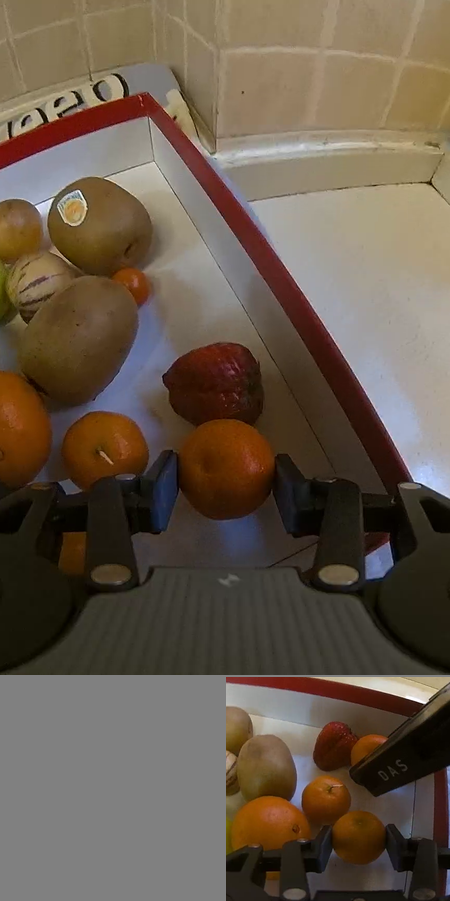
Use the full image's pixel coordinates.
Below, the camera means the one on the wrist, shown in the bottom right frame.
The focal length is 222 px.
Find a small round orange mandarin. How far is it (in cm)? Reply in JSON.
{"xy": [358, 836], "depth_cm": 12.0}
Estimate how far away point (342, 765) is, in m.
0.215
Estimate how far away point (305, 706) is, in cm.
22.9
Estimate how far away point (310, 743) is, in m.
0.235
